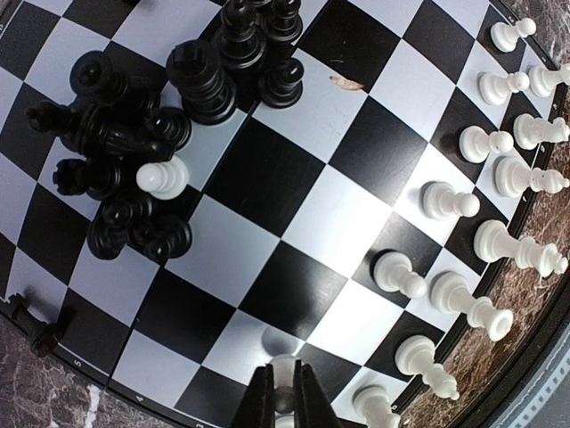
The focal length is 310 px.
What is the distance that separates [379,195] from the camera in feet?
0.363

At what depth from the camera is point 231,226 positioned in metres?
0.107

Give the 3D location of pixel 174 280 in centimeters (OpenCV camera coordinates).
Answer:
(-3.8, 2.4, 10.7)

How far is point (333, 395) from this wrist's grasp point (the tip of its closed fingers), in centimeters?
4.8

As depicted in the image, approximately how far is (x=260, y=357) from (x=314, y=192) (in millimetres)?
69

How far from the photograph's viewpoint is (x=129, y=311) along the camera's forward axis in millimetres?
108

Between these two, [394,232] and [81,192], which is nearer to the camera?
[81,192]

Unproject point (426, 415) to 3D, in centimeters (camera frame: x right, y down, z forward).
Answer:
(9.7, 13.0, 15.4)

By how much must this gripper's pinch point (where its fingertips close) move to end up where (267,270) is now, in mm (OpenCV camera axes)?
(-6, -34, 18)

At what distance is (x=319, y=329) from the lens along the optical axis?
11.6 centimetres

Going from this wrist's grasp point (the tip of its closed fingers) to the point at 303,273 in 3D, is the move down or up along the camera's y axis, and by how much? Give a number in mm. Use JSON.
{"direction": "up", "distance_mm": 33}

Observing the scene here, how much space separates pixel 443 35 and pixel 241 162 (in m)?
0.105

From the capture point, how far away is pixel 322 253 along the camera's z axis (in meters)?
0.112

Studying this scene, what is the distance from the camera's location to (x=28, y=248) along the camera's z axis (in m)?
0.099

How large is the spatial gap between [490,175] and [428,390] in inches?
5.10

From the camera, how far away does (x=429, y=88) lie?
0.107 m

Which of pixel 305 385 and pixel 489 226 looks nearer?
pixel 305 385

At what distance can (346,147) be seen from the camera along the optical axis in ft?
0.351

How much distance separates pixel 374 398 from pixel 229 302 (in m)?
0.080

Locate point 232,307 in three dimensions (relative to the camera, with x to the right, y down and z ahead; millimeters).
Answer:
(-17, 35, 111)

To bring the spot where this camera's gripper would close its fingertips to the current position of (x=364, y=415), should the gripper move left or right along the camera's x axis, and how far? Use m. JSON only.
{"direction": "right", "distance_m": 0.037}

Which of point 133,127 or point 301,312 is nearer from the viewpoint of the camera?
point 133,127

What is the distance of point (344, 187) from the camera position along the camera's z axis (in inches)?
4.29

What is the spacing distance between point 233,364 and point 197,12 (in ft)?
0.455

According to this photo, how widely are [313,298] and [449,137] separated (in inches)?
3.38
